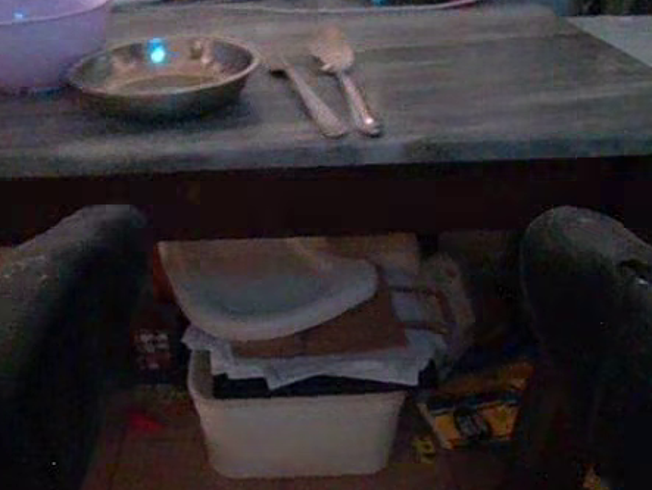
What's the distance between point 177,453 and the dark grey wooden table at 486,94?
77.4 centimetres
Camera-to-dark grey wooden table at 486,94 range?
46.8 centimetres
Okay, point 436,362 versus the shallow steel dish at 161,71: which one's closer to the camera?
the shallow steel dish at 161,71
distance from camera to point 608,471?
8.0 centimetres
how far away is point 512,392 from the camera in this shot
102.4 centimetres
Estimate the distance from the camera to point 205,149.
38.9 centimetres
